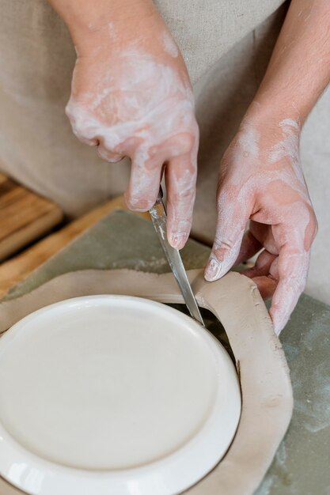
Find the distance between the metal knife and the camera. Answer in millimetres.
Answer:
~658 mm
